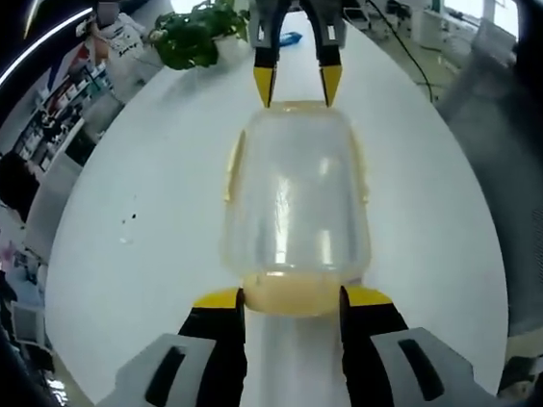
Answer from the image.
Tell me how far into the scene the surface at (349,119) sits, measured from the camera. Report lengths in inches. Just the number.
12.0
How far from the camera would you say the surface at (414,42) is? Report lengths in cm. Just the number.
208.0
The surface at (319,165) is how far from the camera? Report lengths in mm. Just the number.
229
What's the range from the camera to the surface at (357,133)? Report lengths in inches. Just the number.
11.3
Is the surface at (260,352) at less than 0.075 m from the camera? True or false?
False
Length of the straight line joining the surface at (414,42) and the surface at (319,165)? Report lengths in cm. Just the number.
417.5
